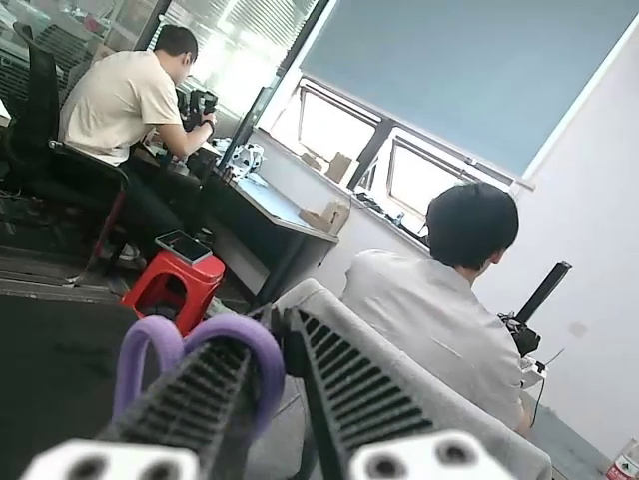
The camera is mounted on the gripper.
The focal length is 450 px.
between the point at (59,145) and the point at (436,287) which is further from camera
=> point at (59,145)
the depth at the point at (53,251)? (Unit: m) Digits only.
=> 2.09
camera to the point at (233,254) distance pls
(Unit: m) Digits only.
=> 2.82
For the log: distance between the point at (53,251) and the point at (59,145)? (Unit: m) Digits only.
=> 0.58
